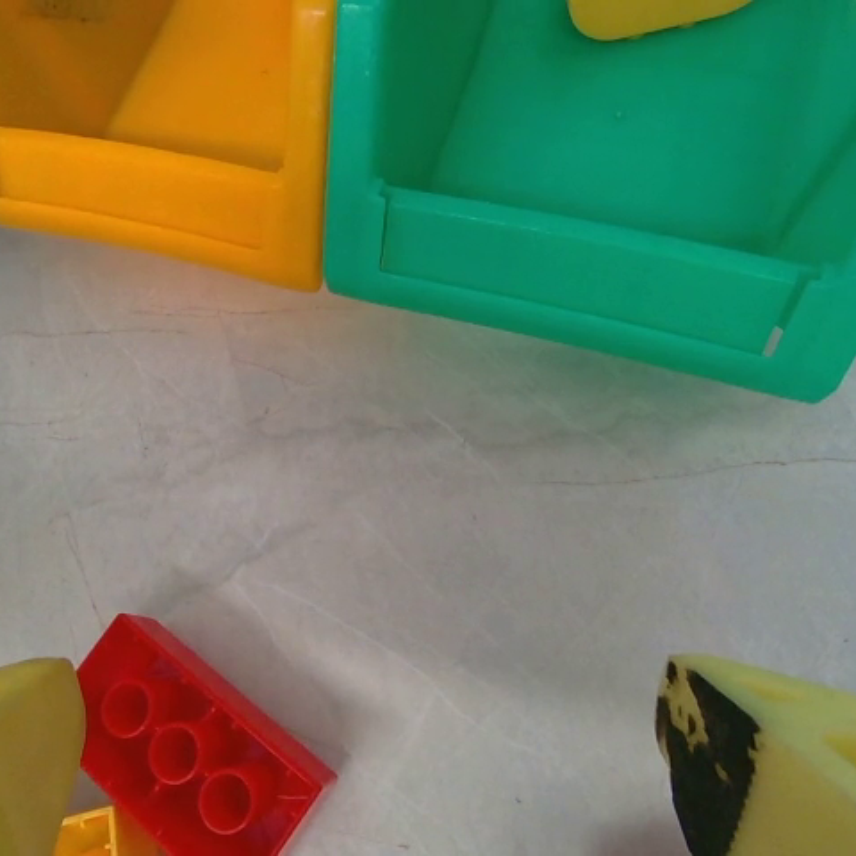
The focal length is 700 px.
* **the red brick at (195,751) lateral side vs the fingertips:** left
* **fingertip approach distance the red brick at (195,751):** 4 centimeters
